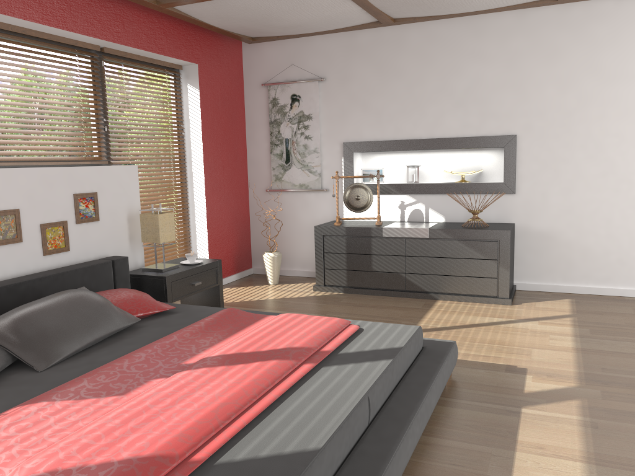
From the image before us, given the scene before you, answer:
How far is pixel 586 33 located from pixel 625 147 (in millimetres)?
977

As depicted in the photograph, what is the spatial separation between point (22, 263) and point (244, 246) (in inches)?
108

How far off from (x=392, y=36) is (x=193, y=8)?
1864 millimetres

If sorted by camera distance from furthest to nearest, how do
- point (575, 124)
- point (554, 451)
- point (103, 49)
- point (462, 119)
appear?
point (462, 119) → point (575, 124) → point (103, 49) → point (554, 451)

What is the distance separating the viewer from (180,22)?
4.77 m

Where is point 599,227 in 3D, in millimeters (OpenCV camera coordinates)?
(2362, -86, 4609)

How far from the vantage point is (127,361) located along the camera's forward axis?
7.82ft

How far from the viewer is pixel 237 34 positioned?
16.6 ft

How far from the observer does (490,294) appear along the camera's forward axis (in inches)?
177

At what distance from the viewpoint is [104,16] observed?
3.97m

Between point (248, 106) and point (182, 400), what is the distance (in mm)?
4294

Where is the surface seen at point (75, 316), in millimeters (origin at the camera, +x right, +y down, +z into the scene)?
(-1191, 387, 2711)

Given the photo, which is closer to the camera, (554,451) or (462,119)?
(554,451)

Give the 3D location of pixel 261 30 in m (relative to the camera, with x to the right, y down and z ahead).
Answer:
(-0.49, -1.82, 4.82)

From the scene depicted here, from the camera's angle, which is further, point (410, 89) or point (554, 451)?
point (410, 89)

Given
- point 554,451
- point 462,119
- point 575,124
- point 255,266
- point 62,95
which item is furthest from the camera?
point 255,266

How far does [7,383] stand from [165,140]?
310 centimetres

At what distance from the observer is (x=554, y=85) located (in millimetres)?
4597

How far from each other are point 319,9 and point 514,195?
90.0 inches

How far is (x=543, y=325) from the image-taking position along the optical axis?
386 cm

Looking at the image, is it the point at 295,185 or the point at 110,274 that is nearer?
the point at 110,274

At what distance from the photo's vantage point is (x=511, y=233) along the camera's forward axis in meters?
4.45

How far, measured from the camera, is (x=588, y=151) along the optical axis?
456 centimetres
